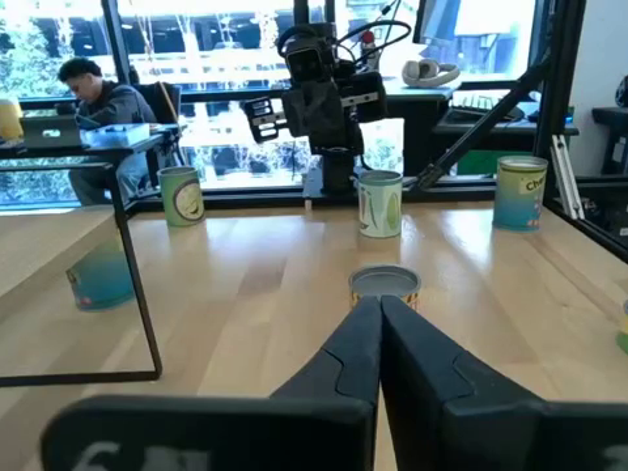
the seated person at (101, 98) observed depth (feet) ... 9
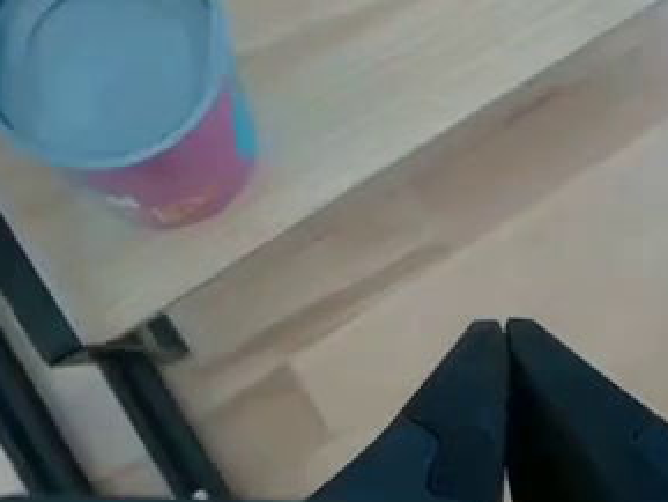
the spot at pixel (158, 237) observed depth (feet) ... 1
